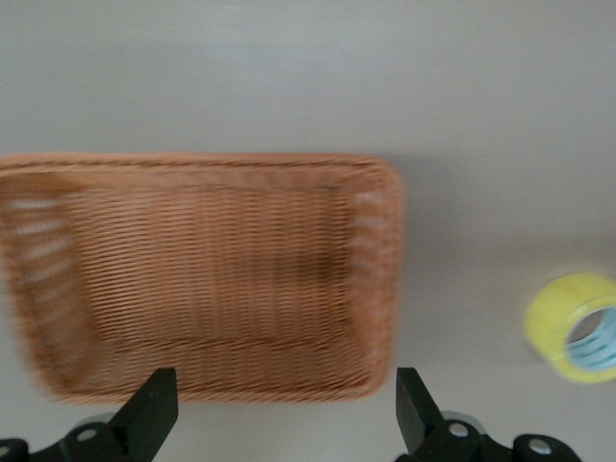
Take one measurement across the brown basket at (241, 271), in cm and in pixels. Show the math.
True size ≈ 33.2 cm
Edges: (9, 278), (398, 276)
Size in pixels = √((398 − 9)² + (278 − 276)²) = 389 px
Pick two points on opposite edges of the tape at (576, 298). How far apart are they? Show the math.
True size ≈ 11.3 cm
Edges: (570, 274), (570, 379)
Size in pixels = 379 − 274 = 105 px
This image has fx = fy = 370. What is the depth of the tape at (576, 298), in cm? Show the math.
Distance = focal length × true size ÷ size in pixels = 370 × 11.3 ÷ 105 = 39.8 cm
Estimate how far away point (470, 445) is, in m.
0.098
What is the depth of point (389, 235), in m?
0.310
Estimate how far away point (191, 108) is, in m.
0.336
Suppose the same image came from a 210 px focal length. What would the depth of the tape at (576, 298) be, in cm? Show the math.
Distance = focal length × true size ÷ size in pixels = 210 × 11.3 ÷ 105 = 22.6 cm
